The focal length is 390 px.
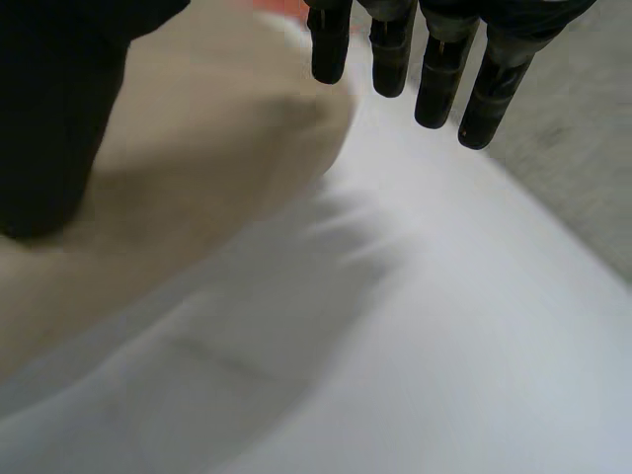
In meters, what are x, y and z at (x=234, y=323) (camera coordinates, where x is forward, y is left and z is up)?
(0.158, 0.032, -0.036)

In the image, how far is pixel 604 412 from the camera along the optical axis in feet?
0.82

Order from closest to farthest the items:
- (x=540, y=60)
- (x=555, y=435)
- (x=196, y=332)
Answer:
(x=196, y=332)
(x=555, y=435)
(x=540, y=60)

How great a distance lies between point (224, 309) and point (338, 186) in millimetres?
138

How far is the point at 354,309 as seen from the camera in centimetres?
19.8

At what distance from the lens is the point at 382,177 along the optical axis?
1.030 ft

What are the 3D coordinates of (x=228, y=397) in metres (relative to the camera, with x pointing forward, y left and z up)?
(0.137, 0.030, -0.058)

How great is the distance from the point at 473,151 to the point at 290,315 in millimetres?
437

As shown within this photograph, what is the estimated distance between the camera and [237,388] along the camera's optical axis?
141mm

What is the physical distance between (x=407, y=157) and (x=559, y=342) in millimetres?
198

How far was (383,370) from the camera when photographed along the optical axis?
0.18 m

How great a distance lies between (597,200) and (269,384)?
504mm

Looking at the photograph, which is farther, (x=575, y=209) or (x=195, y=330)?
(x=575, y=209)

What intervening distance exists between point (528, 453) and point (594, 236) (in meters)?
0.40

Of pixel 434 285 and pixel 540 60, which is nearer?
pixel 434 285

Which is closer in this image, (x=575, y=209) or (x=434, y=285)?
(x=434, y=285)

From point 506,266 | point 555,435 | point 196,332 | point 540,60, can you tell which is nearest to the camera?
point 196,332

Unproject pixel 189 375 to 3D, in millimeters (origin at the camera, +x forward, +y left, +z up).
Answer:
(135, 43, -50)

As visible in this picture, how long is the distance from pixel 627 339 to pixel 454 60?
0.37 meters

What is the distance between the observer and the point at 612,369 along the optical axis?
0.976ft

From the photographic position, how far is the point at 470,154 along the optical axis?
50.2 cm

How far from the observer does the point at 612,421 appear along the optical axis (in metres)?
0.25

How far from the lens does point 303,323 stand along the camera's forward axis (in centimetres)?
17.6
